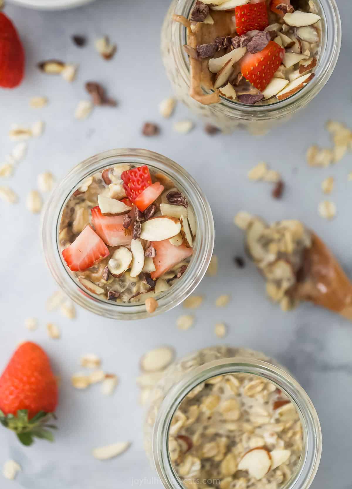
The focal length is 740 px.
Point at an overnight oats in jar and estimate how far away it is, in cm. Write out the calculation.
Pixel: (127, 234)
Edges: (42, 229), (212, 238)
Apparent size = √((212 − 42)² + (238 − 229)²) = 170 px
Physical size ≈ 8.9 cm
Depth = focal length × physical size / apparent size = 740 × 8.9 / 170 = 38.7 cm
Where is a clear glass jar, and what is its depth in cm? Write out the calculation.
Pixel: (198, 246)
Edges: (41, 233), (213, 233)
Apparent size = 213 − 41 = 172 px
Physical size ≈ 9.3 cm
Depth = focal length × physical size / apparent size = 740 × 9.3 / 172 = 40.0 cm
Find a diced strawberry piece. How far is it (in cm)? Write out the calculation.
Pixel: (262, 65)
Edges: (249, 81), (278, 45)
Apparent size = √((278 − 249)² + (81 − 45)²) = 46 px
Physical size ≈ 2.3 cm
Depth = focal length × physical size / apparent size = 740 × 2.3 / 46 = 37.0 cm
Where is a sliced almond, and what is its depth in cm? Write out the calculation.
Pixel: (160, 228)
Edges: (140, 232), (180, 224)
Apparent size = √((180 − 140)² + (232 − 224)²) = 41 px
Physical size ≈ 2.0 cm
Depth = focal length × physical size / apparent size = 740 × 2.0 / 41 = 36.1 cm
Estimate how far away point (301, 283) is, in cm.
44.6
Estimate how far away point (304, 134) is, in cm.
44.4
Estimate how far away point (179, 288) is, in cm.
39.7
